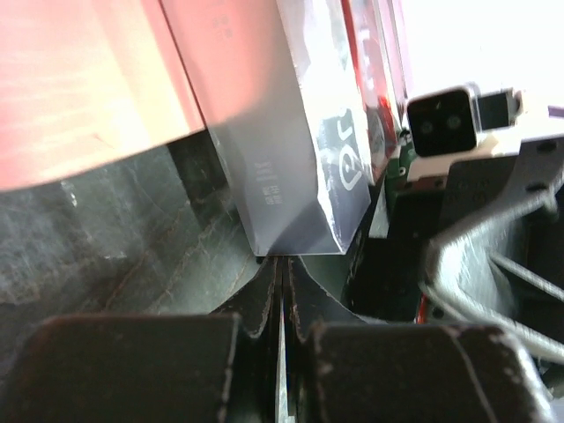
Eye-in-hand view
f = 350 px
Seen from the camera, the spot at pixel 360,134 lies at a depth of 14.2 centimeters.
Comparing the spot at pixel 306,300 and the spot at pixel 512,107, the more distant object is the spot at pixel 512,107.
Given the spot at pixel 121,302 and the spot at pixel 40,275, the farther one from the lens is the spot at pixel 121,302.
From the lens, the spot at pixel 451,231 is about 11.0 centimeters away.
The depth at the spot at pixel 472,196 is 18.4 centimeters.
The spot at pixel 451,231 and the spot at pixel 121,302 sit about 11.1 centimeters from each other.
